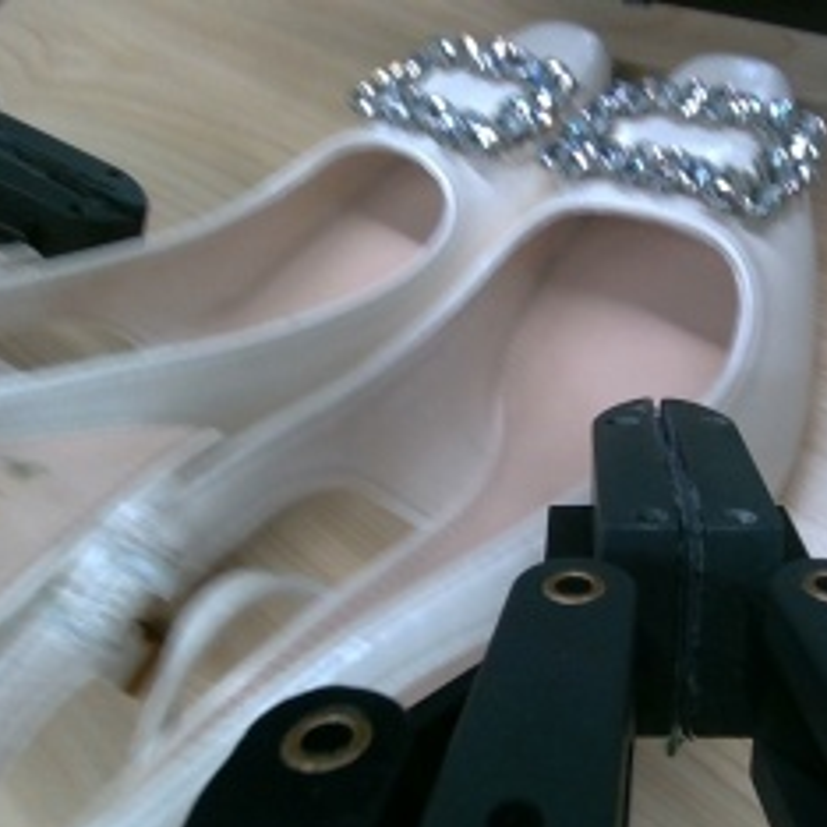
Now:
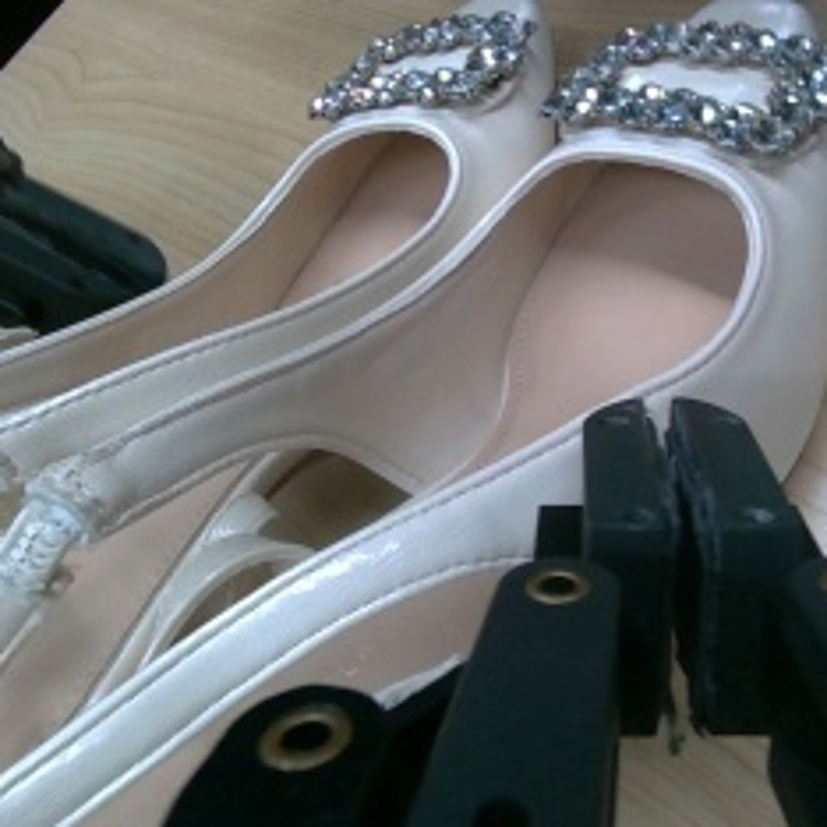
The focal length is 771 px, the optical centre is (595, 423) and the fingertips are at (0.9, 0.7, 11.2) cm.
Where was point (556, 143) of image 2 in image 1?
[553, 190]
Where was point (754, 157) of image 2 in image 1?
[743, 217]
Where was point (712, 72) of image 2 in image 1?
[700, 131]
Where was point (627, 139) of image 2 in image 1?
[624, 193]
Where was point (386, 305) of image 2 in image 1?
[398, 347]
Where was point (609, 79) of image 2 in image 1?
[604, 133]
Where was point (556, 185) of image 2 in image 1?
[552, 231]
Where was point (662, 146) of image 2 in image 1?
[658, 203]
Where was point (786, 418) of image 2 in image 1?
[764, 458]
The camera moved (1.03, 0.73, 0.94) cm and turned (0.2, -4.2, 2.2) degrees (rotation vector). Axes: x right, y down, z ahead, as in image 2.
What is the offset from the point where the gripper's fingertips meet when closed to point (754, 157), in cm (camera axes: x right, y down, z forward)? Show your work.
In image 1: (743, 217)
Lens distortion: small
With the camera's turn undone = (743, 217) rotated by (-0.2, 4.2, -2.2) degrees = (794, 210)
Shift in y = 210 − 157 = 53 px
Pixels from centre = 210 − 423 = -213 px
Depth = (focal length × move down − pixels from centre × move ahead) / shift = (771 × 0.73 − (-213) × 0.94) / 53 = (562.83 − (-200.22)) / 53 = 763.05 / 53 = 14.4 cm
Right of the camera = (x − centre x) × depth / focal length = (754 − 595) × 14.4 / 771 = 3.0 cm
Down from the camera = (y − centre y) × depth / focal length = (157 − 423) × 14.4 / 771 = -5.0 cm
Offset = (right, down, depth) − fingertips = (3.0, -5.0, 14.4) − (0.9, 0.7, 11.2) = (2.1, -5.7, 3.2) cm
Would closing now pinch that exact spot? no
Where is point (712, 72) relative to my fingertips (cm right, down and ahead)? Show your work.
In image 1: (700, 131)
Lens distortion: small
With the camera's turn undone = (700, 131) rotated by (-0.2, 4.2, -2.2) degrees = (747, 126)
Shift in y = 126 − 72 = 54 px
Pixels from centre = 126 − 423 = -297 px
Depth = (focal length × move down − pixels from centre × move ahead) / shift = (771 × 0.73 − (-297) × 0.94) / 54 = (562.83 − (-279.18)) / 54 = 842.01 / 54 = 15.6 cm
Right of the camera = (x − centre x) × depth / focal length = (712 − 595) × 15.6 / 771 = 2.4 cm
Down from the camera = (y − centre y) × depth / focal length = (72 − 423) × 15.6 / 771 = -7.1 cm
Offset = (right, down, depth) − fingertips = (2.4, -7.1, 15.6) − (0.9, 0.7, 11.2) = (1.5, -7.8, 4.4) cm
Would closing now pinch that exact spot? no
